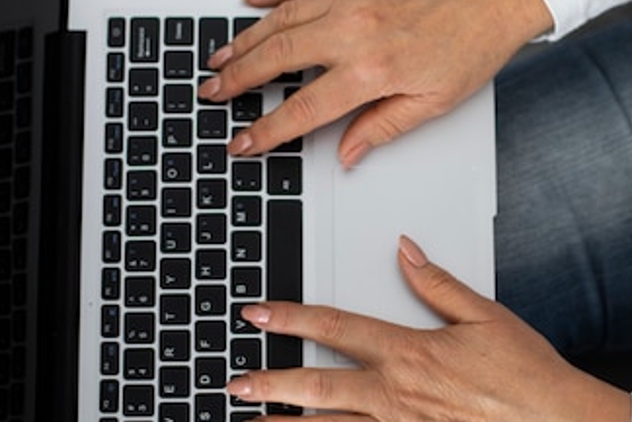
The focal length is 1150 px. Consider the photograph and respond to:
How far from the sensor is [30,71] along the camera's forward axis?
0.88m

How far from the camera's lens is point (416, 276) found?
0.89 m

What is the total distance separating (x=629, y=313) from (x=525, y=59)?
26 cm

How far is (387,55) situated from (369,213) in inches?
5.0

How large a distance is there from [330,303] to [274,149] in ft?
0.43

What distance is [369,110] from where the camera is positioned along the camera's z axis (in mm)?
918

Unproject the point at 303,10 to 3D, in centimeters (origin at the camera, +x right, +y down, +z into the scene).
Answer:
(-1, -16, 92)

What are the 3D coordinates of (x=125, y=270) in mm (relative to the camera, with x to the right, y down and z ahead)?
(-149, 47, 913)

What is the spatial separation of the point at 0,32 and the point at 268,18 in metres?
0.21

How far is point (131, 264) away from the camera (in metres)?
0.91

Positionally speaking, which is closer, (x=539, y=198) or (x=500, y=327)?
(x=500, y=327)

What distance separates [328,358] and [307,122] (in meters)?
0.18

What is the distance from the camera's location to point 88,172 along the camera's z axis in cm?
92

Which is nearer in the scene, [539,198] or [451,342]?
[451,342]

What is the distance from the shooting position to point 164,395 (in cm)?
89

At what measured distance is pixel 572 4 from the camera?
94cm

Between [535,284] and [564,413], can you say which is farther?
[535,284]

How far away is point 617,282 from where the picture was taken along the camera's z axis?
3.42ft

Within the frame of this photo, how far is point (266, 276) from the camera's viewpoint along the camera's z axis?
2.98 feet

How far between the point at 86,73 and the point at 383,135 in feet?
0.80

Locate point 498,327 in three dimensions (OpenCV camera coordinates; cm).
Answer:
(14, 9, 87)
